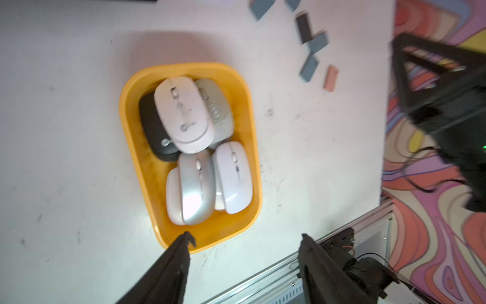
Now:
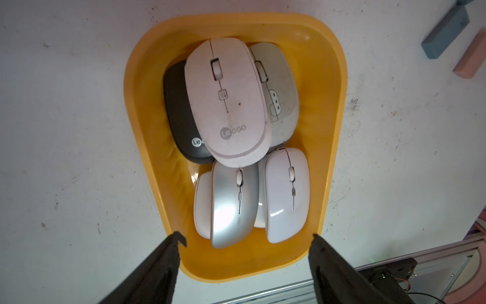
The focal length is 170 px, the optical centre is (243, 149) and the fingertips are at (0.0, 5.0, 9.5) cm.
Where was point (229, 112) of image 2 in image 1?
[184, 115]
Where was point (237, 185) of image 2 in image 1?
[197, 169]
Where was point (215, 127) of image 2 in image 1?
[177, 125]
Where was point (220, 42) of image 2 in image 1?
[176, 78]
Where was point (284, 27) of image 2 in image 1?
[212, 69]
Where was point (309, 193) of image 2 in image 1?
[250, 174]
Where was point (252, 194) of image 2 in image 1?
[210, 179]
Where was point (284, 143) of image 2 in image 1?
[227, 139]
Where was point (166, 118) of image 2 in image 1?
[142, 128]
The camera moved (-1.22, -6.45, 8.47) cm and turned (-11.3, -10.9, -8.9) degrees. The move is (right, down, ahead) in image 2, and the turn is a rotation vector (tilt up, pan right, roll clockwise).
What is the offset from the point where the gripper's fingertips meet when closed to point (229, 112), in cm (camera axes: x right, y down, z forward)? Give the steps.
Match in image 1: (184, 115)
Lens distortion: small
Corrected for the turn = (184, 115) rotated by (11.3, 10.9, 8.9) degrees = (224, 74)
Disparity in y = 74 - 112 = -38 px
Pixels from centre = 74 - 149 = -75 px
Depth = (focal length * move down - pixels from centre * move ahead) / disparity = (170 * (-6.45) - (-75) * 8.47) / (-38) = (-1096.5 - (-635.25)) / (-38) = -461.25 / (-38) = 12.1 cm
Right of the camera: about -1.0 cm
Down from the camera: about -2.5 cm
From the fingertips = (right, down, depth) - fingertips = (-1.0, -2.5, 12.1) - (0.0, 5.0, 9.5) = (-1.0, -7.5, 2.6) cm
Between the fingers? no
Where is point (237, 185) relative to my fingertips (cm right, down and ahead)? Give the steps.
Match in image 1: (197, 169)
Lens distortion: small
Corrected for the turn = (197, 169) rotated by (11.3, 10.9, 8.9) degrees = (231, 131)
Disparity in y = 131 - 185 = -54 px
Pixels from centre = 131 - 149 = -18 px
Depth = (focal length * move down - pixels from centre * move ahead) / disparity = (170 * (-6.45) - (-18) * 8.47) / (-54) = (-1096.5 - (-152.46)) / (-54) = -944.04 / (-54) = 17.5 cm
Right of the camera: about -0.6 cm
Down from the camera: about 3.4 cm
From the fingertips = (right, down, depth) - fingertips = (-0.6, 3.4, 17.5) - (0.0, 5.0, 9.5) = (-0.6, -1.6, 8.0) cm
Between the fingers? no
